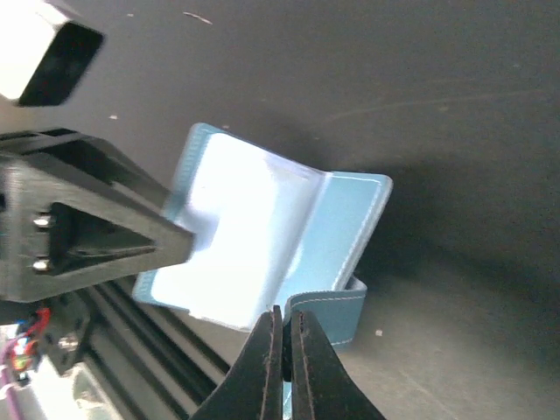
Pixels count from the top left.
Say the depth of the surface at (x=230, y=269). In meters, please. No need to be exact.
The camera is 0.18m from the surface at (x=230, y=269).
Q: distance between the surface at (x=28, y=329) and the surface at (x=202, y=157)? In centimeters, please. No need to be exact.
It's about 30cm.
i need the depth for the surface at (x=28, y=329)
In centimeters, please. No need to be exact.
Approximately 33cm.
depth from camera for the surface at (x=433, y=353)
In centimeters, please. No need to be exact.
Estimated at 16cm.
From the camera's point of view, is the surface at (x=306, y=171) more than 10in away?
no
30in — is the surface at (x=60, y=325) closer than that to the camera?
yes
